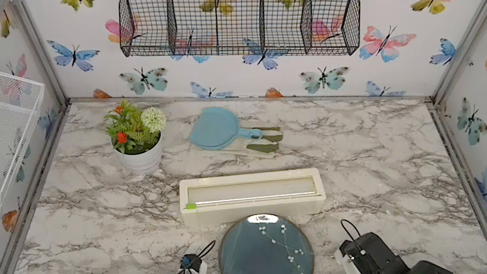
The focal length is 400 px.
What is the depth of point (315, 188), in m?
0.942
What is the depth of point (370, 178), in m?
1.054
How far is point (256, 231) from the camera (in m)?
0.940
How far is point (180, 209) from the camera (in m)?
0.910
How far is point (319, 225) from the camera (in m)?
0.962
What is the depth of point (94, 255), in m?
0.920
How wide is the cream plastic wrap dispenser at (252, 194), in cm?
10.6
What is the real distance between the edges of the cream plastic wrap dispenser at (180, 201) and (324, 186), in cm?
34.3
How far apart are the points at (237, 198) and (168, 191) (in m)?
0.202
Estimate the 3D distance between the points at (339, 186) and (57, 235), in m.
0.718
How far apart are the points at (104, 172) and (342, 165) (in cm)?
64.7
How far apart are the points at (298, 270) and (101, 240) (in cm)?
46.5
